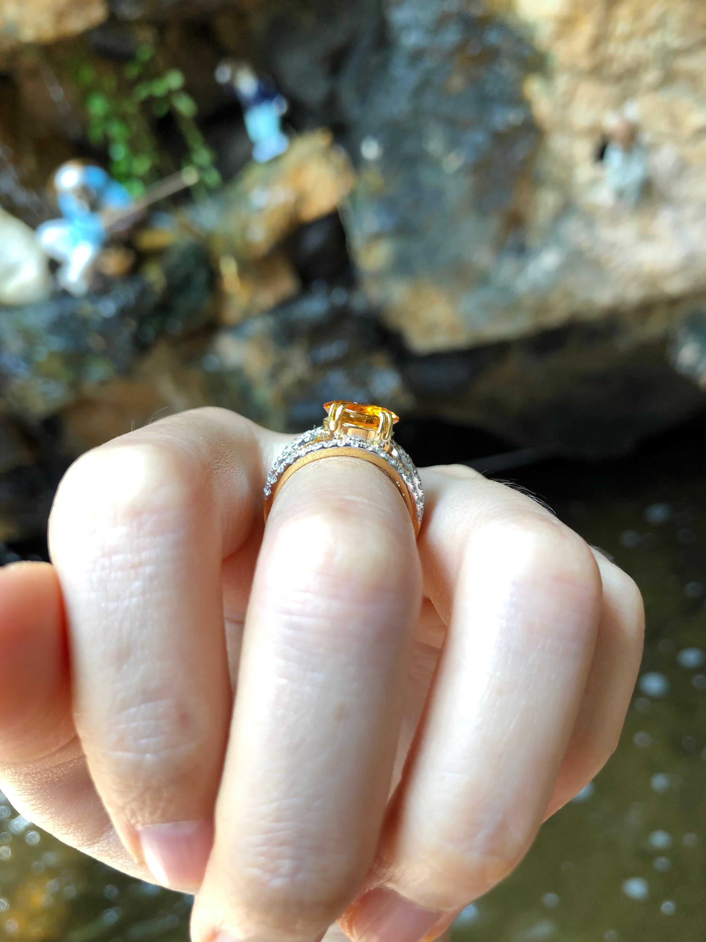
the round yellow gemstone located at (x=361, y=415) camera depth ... 4.2 inches
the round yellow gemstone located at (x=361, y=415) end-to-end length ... 0.4 inches
